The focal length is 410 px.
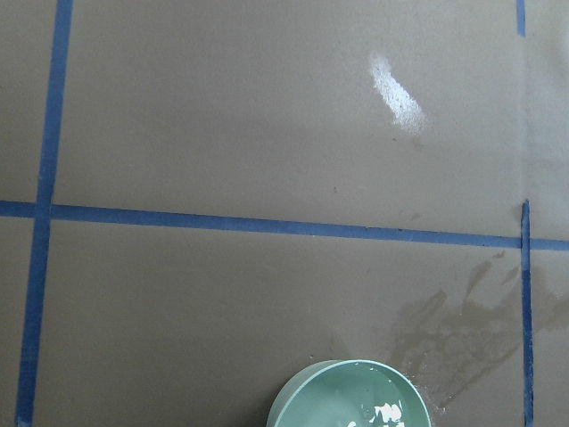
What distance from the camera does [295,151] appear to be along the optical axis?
1.048 feet

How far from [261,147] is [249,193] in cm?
3.7

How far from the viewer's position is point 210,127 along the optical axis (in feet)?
0.99

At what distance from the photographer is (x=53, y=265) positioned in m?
0.26

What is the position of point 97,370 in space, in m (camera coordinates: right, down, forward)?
(-0.120, 0.101, 0.265)

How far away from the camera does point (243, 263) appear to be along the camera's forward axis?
0.984ft

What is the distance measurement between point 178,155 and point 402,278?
0.658 feet

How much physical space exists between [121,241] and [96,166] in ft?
0.17

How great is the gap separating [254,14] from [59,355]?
0.28 meters

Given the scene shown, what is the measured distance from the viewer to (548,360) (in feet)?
1.24

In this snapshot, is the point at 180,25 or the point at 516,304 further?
the point at 516,304

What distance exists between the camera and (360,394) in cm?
30.8

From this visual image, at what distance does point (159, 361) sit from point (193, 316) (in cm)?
3.6

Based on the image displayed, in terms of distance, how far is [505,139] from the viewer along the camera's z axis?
0.38m

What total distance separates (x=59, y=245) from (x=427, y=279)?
0.910ft

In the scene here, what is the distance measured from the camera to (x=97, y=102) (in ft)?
0.92

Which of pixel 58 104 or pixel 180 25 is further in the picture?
pixel 180 25

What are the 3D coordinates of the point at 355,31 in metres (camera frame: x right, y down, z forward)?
(0.059, -0.151, 0.345)

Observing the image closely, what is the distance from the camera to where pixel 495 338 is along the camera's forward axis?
0.36 m

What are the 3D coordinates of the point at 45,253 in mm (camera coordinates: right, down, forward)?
(-151, 25, 262)

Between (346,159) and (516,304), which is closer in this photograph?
(346,159)
